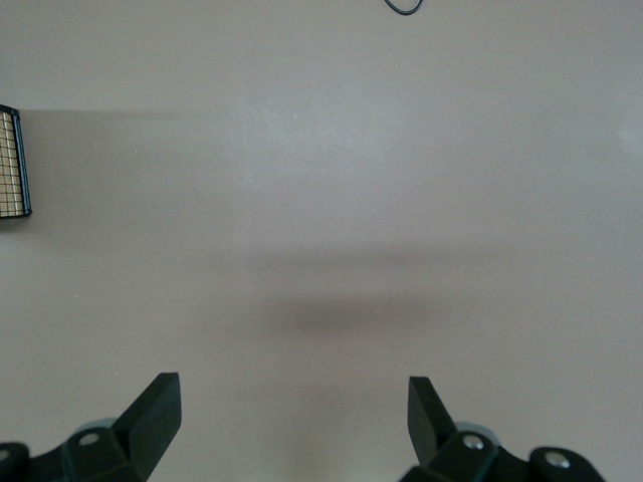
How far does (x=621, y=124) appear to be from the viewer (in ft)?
1.822

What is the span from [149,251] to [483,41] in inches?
22.74

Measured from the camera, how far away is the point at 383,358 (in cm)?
60.9

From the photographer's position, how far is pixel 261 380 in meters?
0.617

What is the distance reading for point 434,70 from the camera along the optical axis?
1.805ft

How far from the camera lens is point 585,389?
0.611 m

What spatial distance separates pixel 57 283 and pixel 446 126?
637 mm

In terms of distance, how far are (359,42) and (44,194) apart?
0.518 metres

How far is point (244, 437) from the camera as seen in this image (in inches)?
24.83

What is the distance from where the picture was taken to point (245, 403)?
622mm

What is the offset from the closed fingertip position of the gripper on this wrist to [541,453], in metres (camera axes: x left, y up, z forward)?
(-0.067, 0.005, -0.064)

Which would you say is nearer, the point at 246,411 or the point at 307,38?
the point at 307,38

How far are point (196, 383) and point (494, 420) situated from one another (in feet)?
1.583

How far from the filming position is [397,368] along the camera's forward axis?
2.003 ft

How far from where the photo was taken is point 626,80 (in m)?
0.548

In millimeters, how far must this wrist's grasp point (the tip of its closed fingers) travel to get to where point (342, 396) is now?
493

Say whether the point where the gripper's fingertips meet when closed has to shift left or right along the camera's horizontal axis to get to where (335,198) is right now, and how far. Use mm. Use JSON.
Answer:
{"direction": "right", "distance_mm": 27}

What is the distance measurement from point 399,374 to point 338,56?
48.6 centimetres

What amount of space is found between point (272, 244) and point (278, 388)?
0.231 meters

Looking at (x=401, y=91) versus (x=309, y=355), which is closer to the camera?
(x=401, y=91)

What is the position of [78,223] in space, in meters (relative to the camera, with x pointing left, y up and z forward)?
(0.373, 0.029, 0.587)

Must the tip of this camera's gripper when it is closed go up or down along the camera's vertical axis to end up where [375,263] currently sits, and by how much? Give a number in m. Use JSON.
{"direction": "up", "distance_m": 0.028}

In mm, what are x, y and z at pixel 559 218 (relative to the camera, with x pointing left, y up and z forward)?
(-350, 36, 575)

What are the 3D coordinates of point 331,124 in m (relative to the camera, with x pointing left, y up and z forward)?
(-0.010, 0.172, 0.562)

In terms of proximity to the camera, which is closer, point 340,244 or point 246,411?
point 340,244
